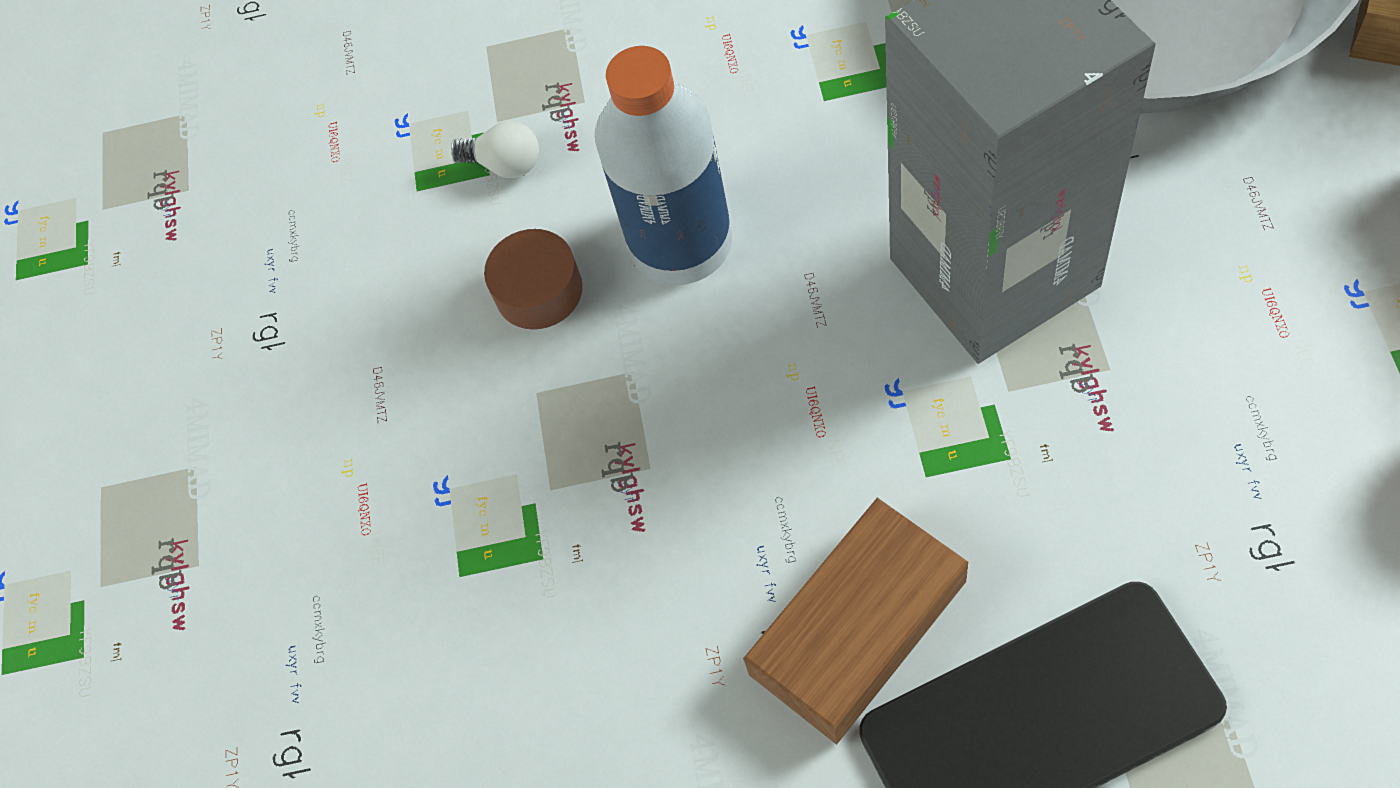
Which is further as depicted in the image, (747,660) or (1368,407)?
(1368,407)

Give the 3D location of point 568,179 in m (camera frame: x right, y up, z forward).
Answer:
(-0.073, 0.120, 0.848)

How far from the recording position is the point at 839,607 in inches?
27.06

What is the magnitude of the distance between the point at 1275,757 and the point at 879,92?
0.404 metres

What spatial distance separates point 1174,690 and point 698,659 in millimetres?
216

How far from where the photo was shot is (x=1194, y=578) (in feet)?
2.311

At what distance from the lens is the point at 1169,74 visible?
2.706 ft

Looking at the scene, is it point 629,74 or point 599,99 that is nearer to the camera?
point 629,74

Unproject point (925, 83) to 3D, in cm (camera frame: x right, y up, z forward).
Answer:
(9.3, 12.8, 62.9)

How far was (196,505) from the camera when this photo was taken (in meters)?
0.785

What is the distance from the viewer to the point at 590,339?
80.0 cm

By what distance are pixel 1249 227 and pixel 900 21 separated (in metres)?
0.263

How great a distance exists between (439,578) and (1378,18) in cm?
56.1

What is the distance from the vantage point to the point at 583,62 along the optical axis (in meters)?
0.883

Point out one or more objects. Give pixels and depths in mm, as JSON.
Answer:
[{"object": "block", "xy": [856, 619], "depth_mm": 684}, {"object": "cap", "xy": [533, 278], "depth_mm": 793}]

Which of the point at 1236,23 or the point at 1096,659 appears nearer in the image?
the point at 1096,659

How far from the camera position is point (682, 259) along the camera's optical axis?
2.578ft

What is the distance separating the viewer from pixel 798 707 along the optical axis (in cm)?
68.3
